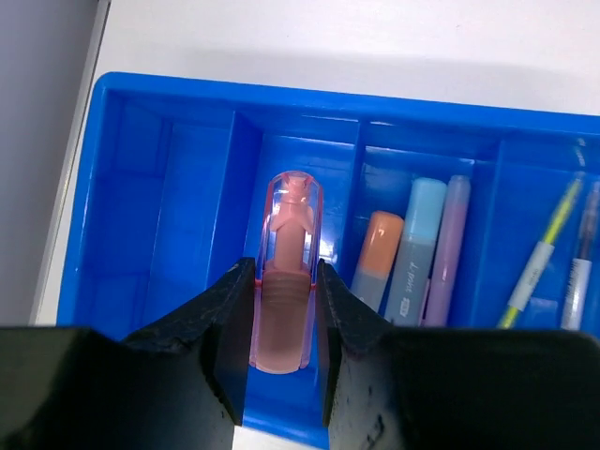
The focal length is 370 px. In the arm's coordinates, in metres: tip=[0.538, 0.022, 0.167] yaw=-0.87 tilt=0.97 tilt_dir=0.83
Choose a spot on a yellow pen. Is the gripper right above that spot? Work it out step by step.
Yellow pen: at (545, 247)
Spot straight below the gripper: (285, 269)
Gap right in the image ≈ 0.151 m
Gap up in the image ≈ 0.011 m
Image right, in the arm's axes = (cos(yaw), sin(yaw)) = (cos(-0.87), sin(-0.87)) = (0.645, -0.764)
Image up, in the arm's axes = (-sin(yaw), cos(yaw)) = (0.764, 0.645)
Move = gap right × image right + gap up × image up = 0.151 × (0.645, -0.764) + 0.011 × (0.764, 0.645) = (0.106, -0.108) m
New position = tip + move = (0.538, 0.022) + (0.106, -0.108) = (0.644, -0.086) m
Distance to move = √(0.106² + (-0.108)²) = 0.151 m
Lined up (within 0.02 m)? 0.151 ≥ 0.02, so no
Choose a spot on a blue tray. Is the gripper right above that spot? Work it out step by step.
Blue tray: at (182, 155)
Spot straight below the gripper: (285, 269)
Gap right in the image ≈ -0.121 m
Gap up in the image ≈ 0.090 m
Image right, in the arm's axes = (cos(yaw), sin(yaw)) = (cos(-0.87), sin(-0.87)) = (0.645, -0.764)
Image up, in the arm's axes = (-sin(yaw), cos(yaw)) = (0.764, 0.645)
Move = gap right × image right + gap up × image up = -0.121 × (0.645, -0.764) + 0.090 × (0.764, 0.645) = (-0.009, 0.150) m
New position = tip + move = (0.538, 0.022) + (-0.009, 0.150) = (0.529, 0.172) m
Distance to move = √((-0.009)² + 0.150²) = 0.150 m
Lined up (within 0.02 m)? 0.150 ≥ 0.02, so no
